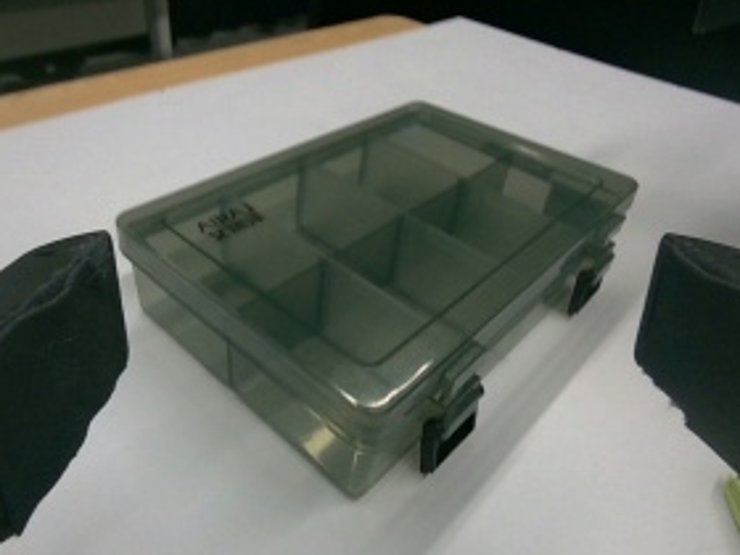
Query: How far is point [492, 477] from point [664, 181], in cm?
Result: Approximately 29.5 cm.
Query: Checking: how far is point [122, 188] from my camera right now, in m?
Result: Approximately 0.313 m.
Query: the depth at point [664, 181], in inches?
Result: I'd say 16.1 in.
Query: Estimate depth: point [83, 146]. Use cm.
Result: About 34.4 cm.
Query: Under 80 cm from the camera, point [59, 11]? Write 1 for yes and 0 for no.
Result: 0
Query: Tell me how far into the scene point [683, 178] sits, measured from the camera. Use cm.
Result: About 41.7 cm.
